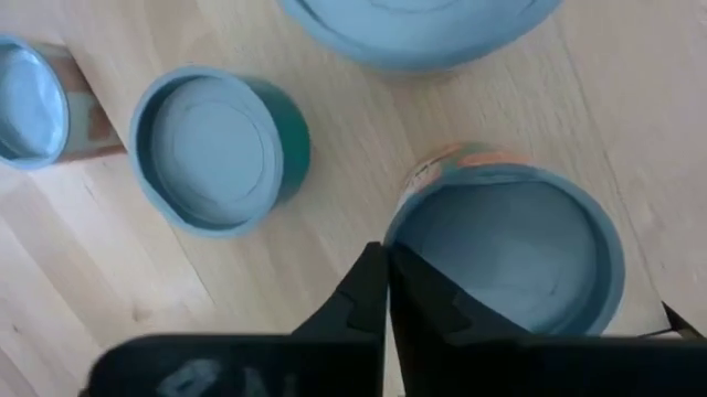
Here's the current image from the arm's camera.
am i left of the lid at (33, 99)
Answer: No
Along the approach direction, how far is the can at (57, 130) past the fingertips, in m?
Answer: 0.088 metres along the approach axis.
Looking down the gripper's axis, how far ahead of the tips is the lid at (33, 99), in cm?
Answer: Approximately 9.2 centimetres.
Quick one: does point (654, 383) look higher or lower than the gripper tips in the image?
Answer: Point (654, 383) is lower in the image.
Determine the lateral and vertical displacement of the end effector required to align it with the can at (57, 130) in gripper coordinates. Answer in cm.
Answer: The gripper should go 16.2 centimetres left and 2.4 centimetres up.
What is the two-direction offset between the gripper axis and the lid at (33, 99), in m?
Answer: Move 0.174 metres left and 0.039 metres up.
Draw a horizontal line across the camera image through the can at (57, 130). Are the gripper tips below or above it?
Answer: In the camera image, the gripper tips are below the can at (57, 130).
